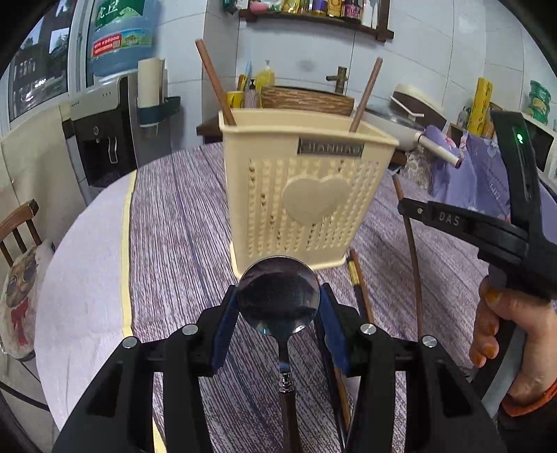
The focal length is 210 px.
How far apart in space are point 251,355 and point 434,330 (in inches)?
7.97

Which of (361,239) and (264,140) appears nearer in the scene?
(264,140)

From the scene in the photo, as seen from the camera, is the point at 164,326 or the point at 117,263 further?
the point at 117,263

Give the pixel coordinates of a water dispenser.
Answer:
(101, 136)

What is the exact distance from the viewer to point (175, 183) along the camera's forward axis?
1.121 ft

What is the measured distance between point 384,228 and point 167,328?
1.042 ft

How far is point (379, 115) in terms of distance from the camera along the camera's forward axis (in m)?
0.594

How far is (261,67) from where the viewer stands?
84.9cm

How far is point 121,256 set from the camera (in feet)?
0.701

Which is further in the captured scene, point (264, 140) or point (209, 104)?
point (209, 104)

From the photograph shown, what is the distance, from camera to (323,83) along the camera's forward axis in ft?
2.878

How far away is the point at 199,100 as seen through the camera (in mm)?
658

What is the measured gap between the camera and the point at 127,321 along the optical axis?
15.8 cm

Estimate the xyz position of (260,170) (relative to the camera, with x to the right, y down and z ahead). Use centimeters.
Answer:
(-1.2, -4.2, 13.5)

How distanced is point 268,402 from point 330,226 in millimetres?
165

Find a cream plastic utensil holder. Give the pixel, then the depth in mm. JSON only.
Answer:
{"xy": [306, 194], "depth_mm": 158}

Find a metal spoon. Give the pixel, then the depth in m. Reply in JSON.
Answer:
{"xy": [278, 296], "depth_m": 0.108}

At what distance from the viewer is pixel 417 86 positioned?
2.521 ft

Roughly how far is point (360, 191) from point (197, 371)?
0.171 meters

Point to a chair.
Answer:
(21, 223)

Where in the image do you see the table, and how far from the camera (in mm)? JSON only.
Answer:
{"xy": [181, 223], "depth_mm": 272}

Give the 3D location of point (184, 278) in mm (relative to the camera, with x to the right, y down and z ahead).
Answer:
(-101, 47, 209)
